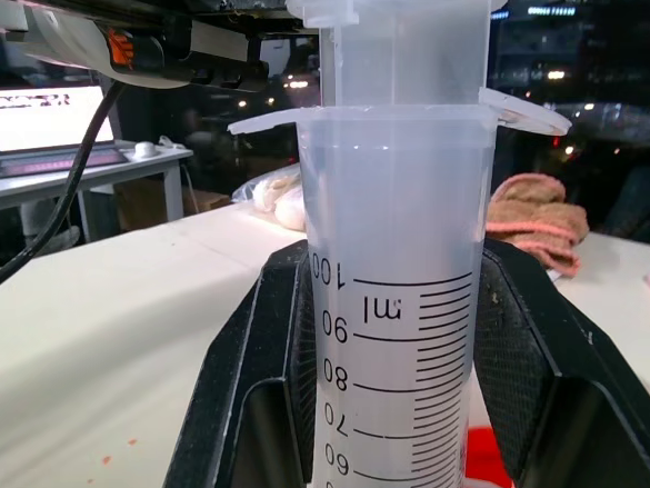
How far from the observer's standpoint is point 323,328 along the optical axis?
80 millimetres

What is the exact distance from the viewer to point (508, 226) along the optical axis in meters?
0.52

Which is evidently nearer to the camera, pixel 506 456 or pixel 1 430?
pixel 506 456

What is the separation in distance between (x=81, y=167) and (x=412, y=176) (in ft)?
0.69

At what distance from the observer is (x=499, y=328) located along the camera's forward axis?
7.2cm

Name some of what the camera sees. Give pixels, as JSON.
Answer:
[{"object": "clear barrel", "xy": [397, 306]}]

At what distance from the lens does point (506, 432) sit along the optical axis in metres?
0.07

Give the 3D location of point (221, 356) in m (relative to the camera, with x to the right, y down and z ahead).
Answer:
(-0.015, 0.016, 0.064)

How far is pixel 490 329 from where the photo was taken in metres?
0.08

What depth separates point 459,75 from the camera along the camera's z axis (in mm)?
68

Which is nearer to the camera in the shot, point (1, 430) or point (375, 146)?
point (375, 146)

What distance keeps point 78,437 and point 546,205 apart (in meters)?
0.52

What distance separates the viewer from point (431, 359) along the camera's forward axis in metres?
0.08

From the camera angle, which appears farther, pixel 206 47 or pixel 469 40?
pixel 206 47

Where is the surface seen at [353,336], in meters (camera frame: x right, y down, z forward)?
(0.005, 0.016, 0.076)

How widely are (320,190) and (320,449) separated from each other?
51 millimetres

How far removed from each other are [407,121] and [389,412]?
0.167 feet

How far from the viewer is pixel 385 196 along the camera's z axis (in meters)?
0.07
